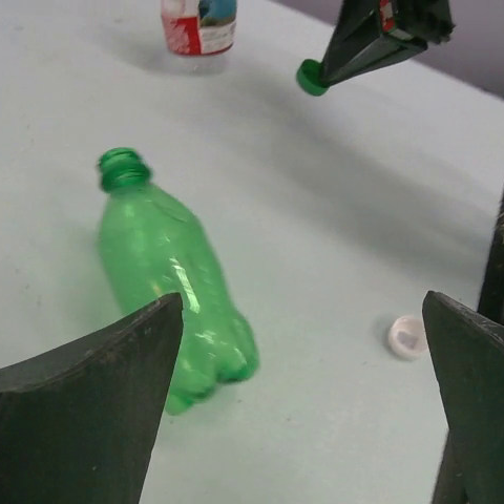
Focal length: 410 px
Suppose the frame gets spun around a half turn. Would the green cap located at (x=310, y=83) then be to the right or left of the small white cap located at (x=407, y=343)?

right

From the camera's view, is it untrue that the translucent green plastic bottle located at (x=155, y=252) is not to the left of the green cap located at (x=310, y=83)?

yes

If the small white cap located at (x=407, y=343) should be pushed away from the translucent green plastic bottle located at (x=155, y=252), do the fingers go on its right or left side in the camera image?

left

